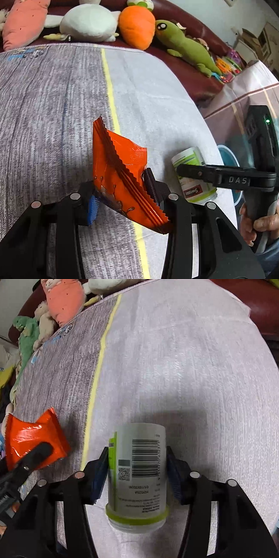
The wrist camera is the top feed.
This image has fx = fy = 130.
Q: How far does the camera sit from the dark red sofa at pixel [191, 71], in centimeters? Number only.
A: 71.9
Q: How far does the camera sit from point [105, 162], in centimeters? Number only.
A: 8.6
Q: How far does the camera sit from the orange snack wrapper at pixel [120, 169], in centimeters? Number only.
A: 8.2
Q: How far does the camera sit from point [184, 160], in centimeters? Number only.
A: 18.6
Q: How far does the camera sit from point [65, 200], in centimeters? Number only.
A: 6.6
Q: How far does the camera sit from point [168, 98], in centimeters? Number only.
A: 31.5
